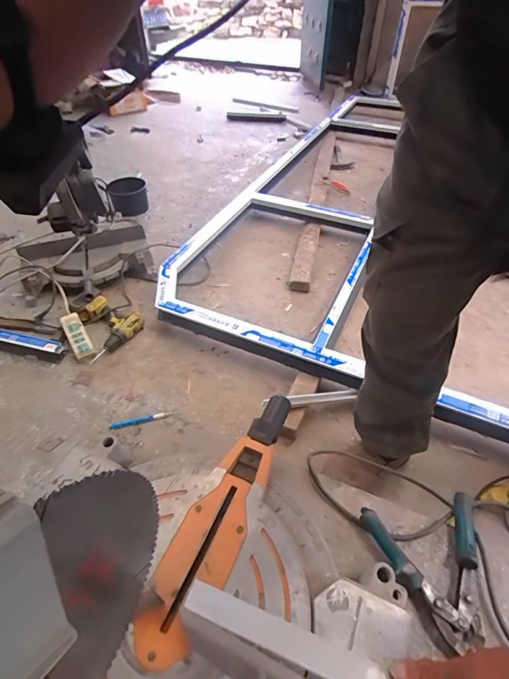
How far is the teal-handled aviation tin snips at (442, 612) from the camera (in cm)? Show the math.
Edge pixels: (367, 507), (475, 647)
Physical size parallel to the image plane ≈ 22.9 cm
Size in the image = sqrt((475 - 367)^2 + (647 - 507)^2) = 177 px
Focal length ≈ 380 px
Depth = focal length * physical size / size in the image = 380 * 22.9 / 177 = 49.2 cm
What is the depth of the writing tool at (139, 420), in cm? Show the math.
Edge pixels: (108, 427), (170, 414)
Physical size parallel to the image plane ≈ 11.1 cm
Size in the image = sqrt((170 - 108)^2 + (427 - 414)^2) = 63 px
Depth = focal length * physical size / size in the image = 380 * 11.1 / 63 = 67.0 cm
